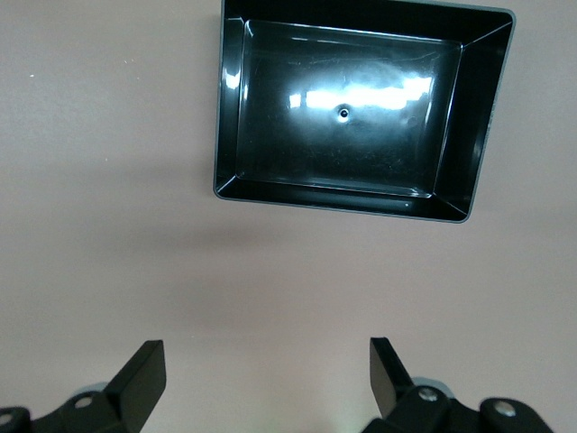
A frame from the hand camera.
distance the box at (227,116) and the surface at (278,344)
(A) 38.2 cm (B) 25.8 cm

A

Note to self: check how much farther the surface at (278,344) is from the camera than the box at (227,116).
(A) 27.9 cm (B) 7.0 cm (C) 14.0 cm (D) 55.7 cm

C

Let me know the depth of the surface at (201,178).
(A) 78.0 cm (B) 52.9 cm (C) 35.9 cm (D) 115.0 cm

B

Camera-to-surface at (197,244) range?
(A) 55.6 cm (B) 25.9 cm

A

